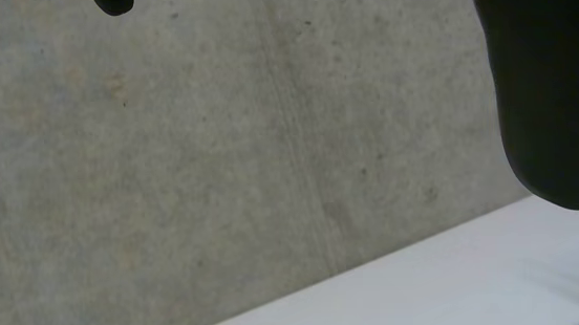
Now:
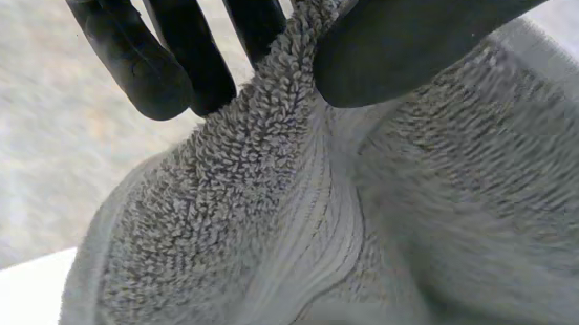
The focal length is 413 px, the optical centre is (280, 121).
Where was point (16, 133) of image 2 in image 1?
[61, 271]
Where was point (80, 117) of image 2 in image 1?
[112, 252]
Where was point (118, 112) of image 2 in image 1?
[143, 244]
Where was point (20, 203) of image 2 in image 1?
out of view
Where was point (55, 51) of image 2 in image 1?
[88, 200]
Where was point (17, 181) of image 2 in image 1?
[64, 312]
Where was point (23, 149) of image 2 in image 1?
[68, 284]
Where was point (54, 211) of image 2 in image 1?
out of view
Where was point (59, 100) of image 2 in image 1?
[94, 239]
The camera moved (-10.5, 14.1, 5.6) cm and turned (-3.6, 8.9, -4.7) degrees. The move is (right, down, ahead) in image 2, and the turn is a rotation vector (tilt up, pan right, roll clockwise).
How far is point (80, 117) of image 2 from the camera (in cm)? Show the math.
Same point in image 1: (112, 252)
Lens distortion: small
Corrected for the turn = (112, 252) rotated by (3.6, -8.9, 4.7) degrees = (25, 216)
Disparity in y = 216 - 117 = 99 px
Pixels from centre = 216 - 121 = 95 px
Depth = (focal length * move down - pixels from centre * move ahead) / disparity = (413 * 14.1 - 95 * 5.6) / 99 = (5823.3 - 532) / 99 = 5291.3 / 99 = 53.4 cm
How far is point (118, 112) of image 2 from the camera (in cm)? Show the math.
Same point in image 1: (143, 244)
Lens distortion: small
Corrected for the turn = (143, 244) rotated by (3.6, -8.9, 4.7) degrees = (61, 209)
Disparity in y = 209 - 112 = 97 px
Pixels from centre = 209 - 121 = 88 px
Depth = (focal length * move down - pixels from centre * move ahead) / disparity = (413 * 14.1 - 88 * 5.6) / 97 = (5823.3 - 492.8) / 97 = 5330.5 / 97 = 55.0 cm
